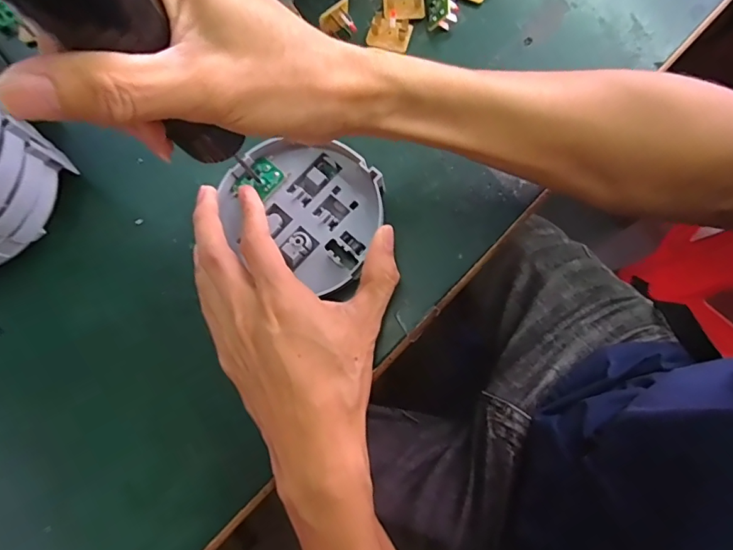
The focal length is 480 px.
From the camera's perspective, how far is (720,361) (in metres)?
0.384

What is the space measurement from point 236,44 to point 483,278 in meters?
0.448

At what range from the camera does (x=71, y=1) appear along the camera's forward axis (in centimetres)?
14.0

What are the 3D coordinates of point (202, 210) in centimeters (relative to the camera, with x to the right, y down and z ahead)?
(-9.7, -3.9, 29.3)

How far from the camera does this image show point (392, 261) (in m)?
0.282

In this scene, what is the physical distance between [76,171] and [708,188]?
1.275 ft

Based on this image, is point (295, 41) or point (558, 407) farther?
point (558, 407)

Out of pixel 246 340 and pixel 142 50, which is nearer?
pixel 142 50

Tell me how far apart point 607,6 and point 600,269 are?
29.4 centimetres

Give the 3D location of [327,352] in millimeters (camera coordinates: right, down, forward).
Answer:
(-20, 41, 257)

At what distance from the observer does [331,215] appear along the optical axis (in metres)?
0.307

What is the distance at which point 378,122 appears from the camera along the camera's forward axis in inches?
8.33

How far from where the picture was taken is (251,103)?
18.0 centimetres

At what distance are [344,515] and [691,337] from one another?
0.665m

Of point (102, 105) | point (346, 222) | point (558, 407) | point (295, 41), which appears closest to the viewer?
point (102, 105)

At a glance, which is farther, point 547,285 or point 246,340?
point 547,285

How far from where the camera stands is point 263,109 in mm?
184

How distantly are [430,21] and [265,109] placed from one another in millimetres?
212

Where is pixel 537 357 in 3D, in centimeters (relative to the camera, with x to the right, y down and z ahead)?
(17.9, 8.6, 49.1)

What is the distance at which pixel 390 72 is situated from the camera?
7.83 inches

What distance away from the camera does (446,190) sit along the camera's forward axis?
1.052ft

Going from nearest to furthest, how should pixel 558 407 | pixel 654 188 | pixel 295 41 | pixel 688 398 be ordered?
pixel 295 41
pixel 654 188
pixel 688 398
pixel 558 407

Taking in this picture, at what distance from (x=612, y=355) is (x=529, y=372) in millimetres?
82
